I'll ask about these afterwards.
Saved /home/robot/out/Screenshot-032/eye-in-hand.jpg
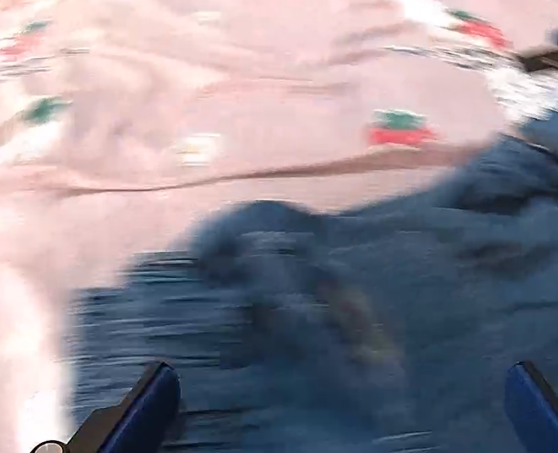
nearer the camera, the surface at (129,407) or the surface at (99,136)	surface at (129,407)
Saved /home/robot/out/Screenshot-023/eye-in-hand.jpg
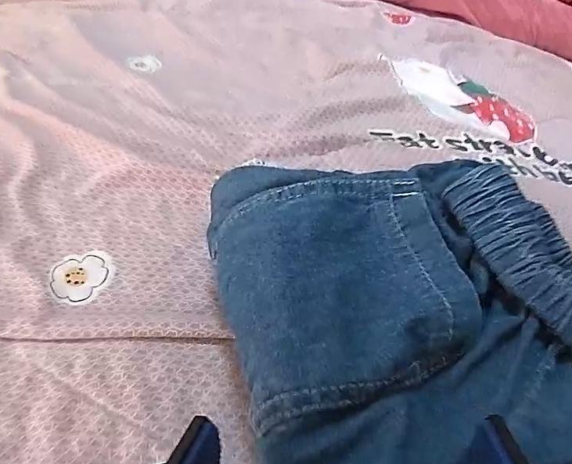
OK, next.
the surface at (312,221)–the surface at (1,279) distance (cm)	15.3
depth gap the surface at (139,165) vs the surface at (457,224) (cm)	8.5
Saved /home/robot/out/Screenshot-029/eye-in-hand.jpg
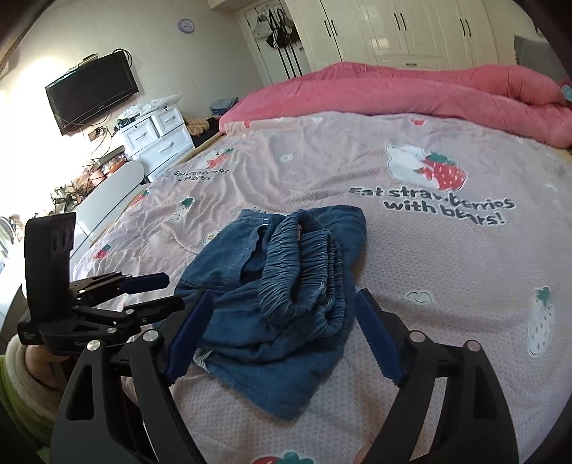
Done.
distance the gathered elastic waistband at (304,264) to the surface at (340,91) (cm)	63.9
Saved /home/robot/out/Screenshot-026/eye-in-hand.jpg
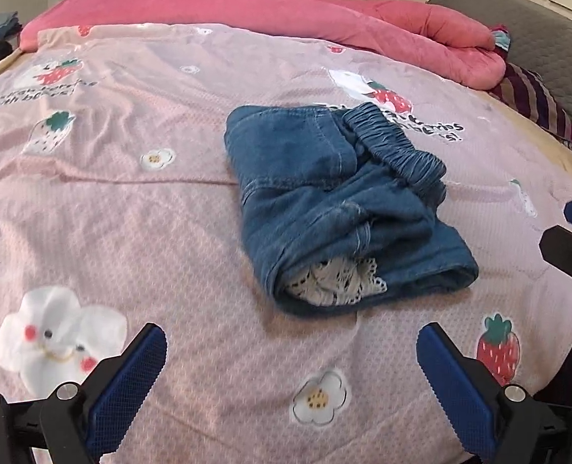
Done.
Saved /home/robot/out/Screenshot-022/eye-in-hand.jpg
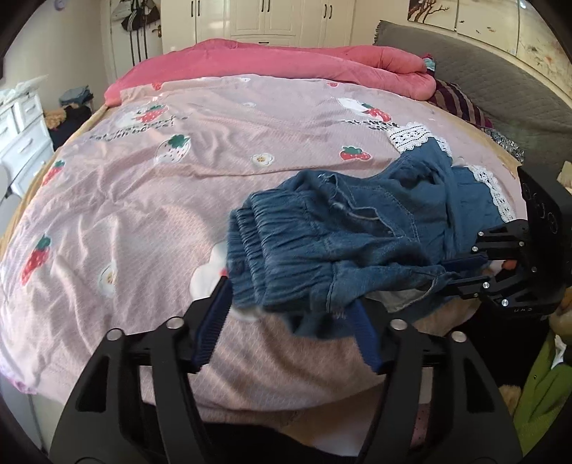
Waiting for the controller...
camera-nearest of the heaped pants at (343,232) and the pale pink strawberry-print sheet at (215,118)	heaped pants
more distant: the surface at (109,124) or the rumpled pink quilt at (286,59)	rumpled pink quilt at (286,59)
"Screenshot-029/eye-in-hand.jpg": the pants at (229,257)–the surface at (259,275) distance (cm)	4.5
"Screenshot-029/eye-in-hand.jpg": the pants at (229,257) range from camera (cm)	21.3
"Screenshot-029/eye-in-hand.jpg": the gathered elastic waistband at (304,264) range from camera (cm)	17.0
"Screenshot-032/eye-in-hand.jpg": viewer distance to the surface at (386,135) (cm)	29.8
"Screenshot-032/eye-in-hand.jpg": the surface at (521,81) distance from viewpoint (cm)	36.3
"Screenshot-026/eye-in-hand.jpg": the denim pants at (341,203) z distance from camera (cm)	16.3
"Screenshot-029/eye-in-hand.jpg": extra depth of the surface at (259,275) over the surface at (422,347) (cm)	12.5
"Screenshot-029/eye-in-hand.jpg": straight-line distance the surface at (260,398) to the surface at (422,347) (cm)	11.2
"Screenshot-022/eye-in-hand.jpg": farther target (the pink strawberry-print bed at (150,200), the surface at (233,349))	pink strawberry-print bed at (150,200)
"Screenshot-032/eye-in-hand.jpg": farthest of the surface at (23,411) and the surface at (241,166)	surface at (241,166)
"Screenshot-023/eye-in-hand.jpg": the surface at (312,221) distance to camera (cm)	18.3
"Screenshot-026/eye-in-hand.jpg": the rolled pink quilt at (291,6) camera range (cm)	61.4
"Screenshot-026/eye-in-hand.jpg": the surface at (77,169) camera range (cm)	23.2
